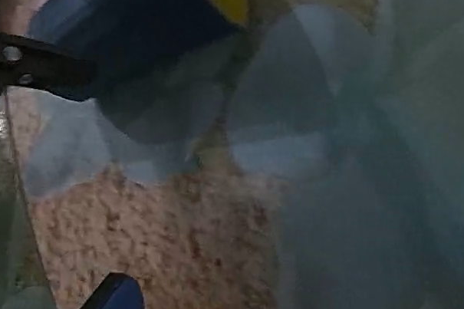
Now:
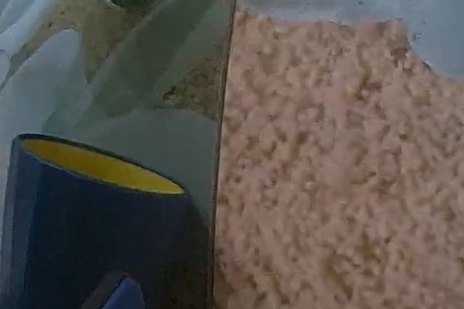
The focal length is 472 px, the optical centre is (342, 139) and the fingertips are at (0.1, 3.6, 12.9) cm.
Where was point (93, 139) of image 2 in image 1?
out of view
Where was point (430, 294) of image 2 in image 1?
out of view
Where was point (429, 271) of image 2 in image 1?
out of view
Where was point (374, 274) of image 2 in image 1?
out of view
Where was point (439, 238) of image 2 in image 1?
[195, 302]
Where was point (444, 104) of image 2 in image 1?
[159, 207]
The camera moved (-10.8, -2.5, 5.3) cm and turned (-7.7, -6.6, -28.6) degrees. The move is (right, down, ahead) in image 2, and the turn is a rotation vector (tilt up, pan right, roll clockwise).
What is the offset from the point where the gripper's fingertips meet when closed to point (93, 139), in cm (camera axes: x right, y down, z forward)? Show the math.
Same point in image 1: out of view, so can't triangulate
Estimated depth: about 22.1 cm
Right of the camera: about -12.9 cm
Down from the camera: about 0.0 cm
From the fingertips = (right, down, depth) - fingertips = (-12.9, 0.0, 22.1) - (0.1, 3.6, 12.9) = (-13.0, -3.6, 9.2) cm
Between the fingers? no
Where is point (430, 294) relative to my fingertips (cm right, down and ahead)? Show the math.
Same point in image 1: out of view, so can't triangulate
Estimated depth: about 17.4 cm
Right of the camera: about 3.4 cm
Down from the camera: about 6.0 cm
From the fingertips = (right, down, depth) - fingertips = (3.4, 6.0, 17.4) - (0.1, 3.6, 12.9) = (3.3, 2.4, 4.5) cm
Between the fingers? no
